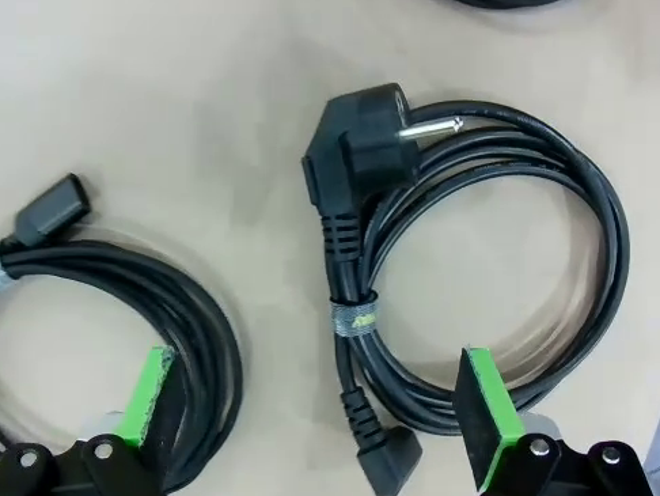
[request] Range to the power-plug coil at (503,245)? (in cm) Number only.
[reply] 21.2
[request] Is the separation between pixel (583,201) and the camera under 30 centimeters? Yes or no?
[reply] yes
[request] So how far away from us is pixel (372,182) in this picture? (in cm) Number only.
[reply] 16.2
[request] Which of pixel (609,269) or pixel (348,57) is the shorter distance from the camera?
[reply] pixel (348,57)
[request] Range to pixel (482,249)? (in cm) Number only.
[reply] 21.2
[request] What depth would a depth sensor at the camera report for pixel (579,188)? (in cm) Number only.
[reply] 20.2
